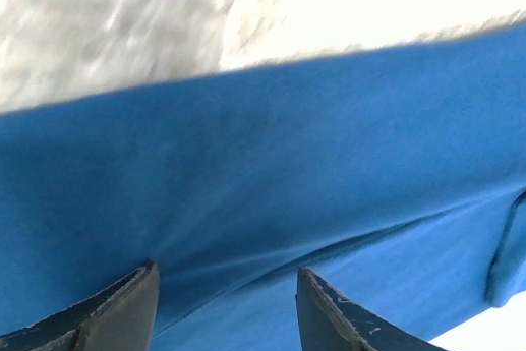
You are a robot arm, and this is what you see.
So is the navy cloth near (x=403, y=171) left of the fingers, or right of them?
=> Looks like right.
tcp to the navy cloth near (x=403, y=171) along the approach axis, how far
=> About 5.6 cm along the axis.
